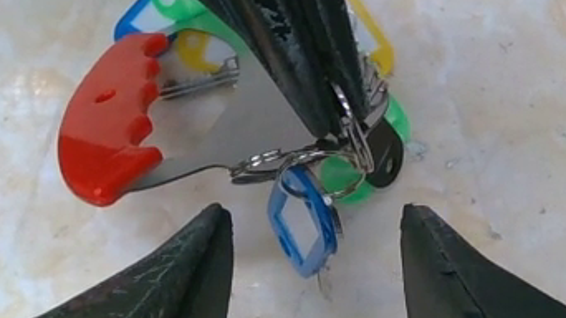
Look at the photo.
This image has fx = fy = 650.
How far should the hand move laterally to line up with the red grip @ column 103, row 128?
Left 63 millimeters
i need the depth for the red grip @ column 103, row 128
185 millimeters
